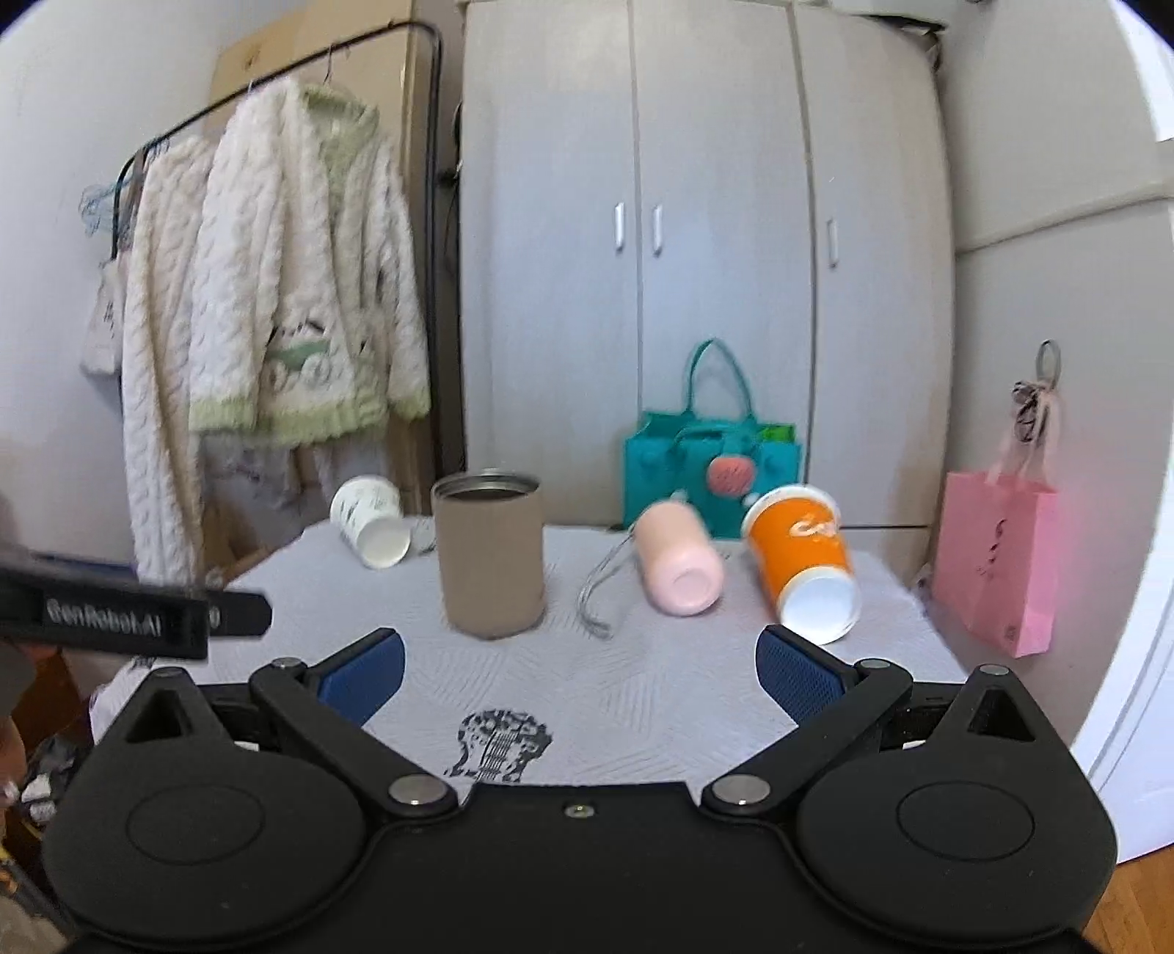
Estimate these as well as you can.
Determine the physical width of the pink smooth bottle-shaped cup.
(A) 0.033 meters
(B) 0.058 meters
B
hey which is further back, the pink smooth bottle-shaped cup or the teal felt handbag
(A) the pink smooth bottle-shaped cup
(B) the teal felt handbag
B
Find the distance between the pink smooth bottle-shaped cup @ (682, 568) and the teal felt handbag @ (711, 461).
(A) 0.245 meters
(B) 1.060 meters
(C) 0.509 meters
C
